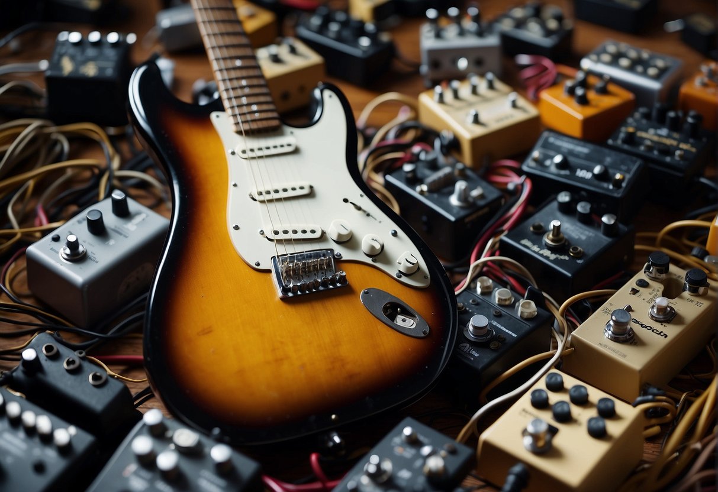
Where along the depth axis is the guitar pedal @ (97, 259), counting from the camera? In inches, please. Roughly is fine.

~57 inches

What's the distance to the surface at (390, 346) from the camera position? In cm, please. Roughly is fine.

~130 centimeters

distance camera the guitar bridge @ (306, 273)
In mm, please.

~1349 millimeters

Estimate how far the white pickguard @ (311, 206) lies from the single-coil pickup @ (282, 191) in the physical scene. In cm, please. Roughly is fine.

~4 centimeters

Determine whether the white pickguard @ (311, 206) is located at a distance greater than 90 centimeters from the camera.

yes

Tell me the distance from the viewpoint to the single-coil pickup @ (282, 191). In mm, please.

~1442 millimeters

